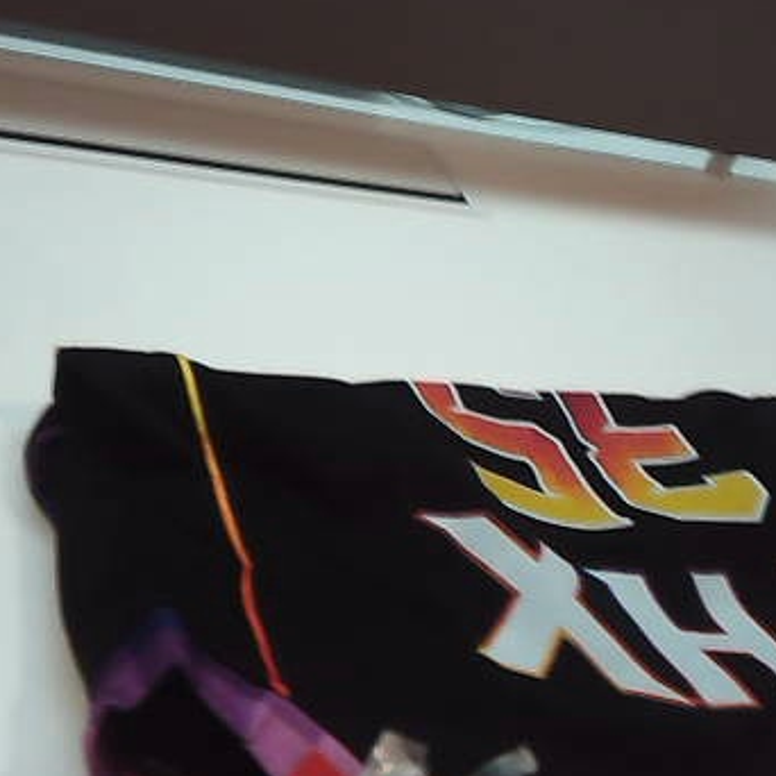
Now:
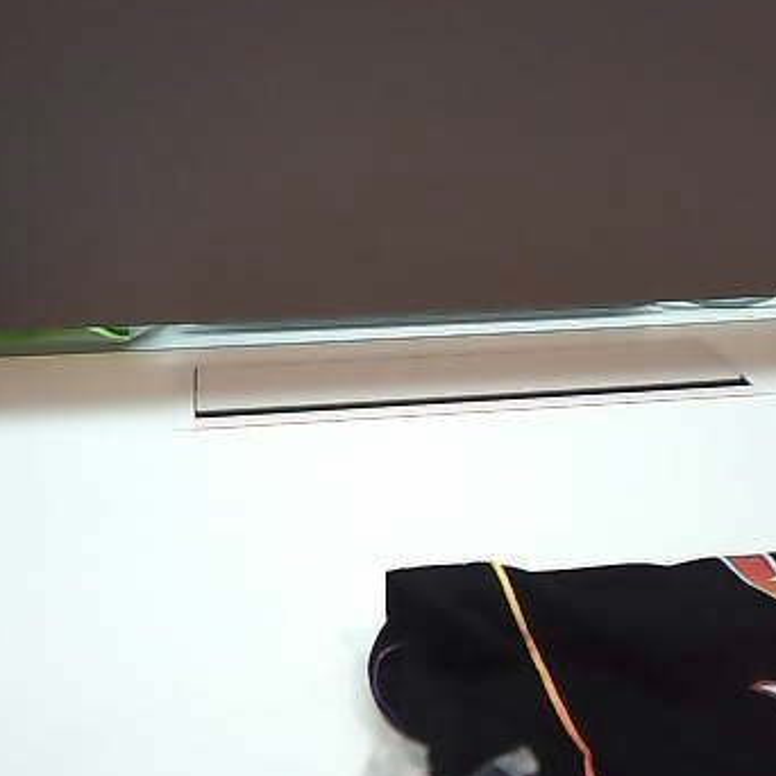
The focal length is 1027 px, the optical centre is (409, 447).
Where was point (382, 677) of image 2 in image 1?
[39, 462]
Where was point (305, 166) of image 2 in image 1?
out of view
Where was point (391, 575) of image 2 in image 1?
[63, 352]
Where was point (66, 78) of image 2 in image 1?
out of view
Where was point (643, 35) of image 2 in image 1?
out of view
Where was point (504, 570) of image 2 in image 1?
[190, 366]
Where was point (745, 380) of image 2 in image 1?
[463, 197]
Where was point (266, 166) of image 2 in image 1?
out of view
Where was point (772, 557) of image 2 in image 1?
[456, 387]
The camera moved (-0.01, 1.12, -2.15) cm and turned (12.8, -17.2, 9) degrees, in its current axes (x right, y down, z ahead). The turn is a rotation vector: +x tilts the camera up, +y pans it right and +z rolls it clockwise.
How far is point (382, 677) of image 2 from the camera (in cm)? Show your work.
In image 1: (39, 462)
Lens distortion: small
With the camera's turn undone = (39, 462) rotated by (-12.8, 17.2, -9) degrees = (380, 722)
Parallax in y = 722 - 677 = 45 px
Pixels from centre = 722 - 447 = 275 px
Depth = (focal length * move down - pixels from centre * move ahead) / parallax = (1027 * 1.12 - 275 * (-2.15)) / 45 = (1150.24 - (-591.25)) / 45 = 1741.49 / 45 = 38.7 cm
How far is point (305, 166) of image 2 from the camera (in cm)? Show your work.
In image 1: out of view, so can't triangulate
Depth ≈ 71.3 cm
